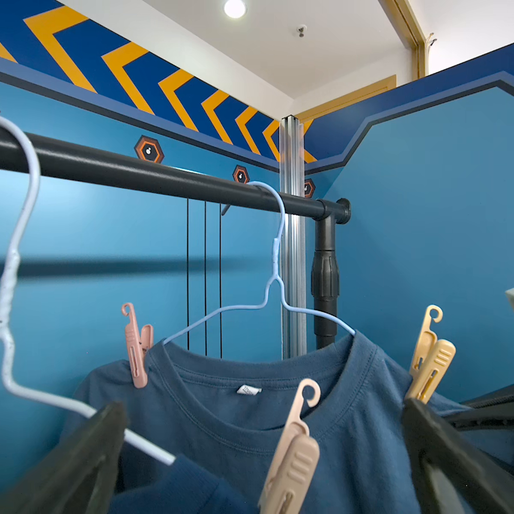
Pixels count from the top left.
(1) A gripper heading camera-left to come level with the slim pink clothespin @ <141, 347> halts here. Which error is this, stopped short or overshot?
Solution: stopped short
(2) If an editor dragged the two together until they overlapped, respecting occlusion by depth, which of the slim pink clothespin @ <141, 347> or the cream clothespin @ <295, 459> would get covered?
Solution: the slim pink clothespin
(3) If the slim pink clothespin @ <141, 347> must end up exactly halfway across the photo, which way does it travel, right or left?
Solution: right
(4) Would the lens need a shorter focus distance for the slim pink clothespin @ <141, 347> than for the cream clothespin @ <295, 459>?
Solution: no
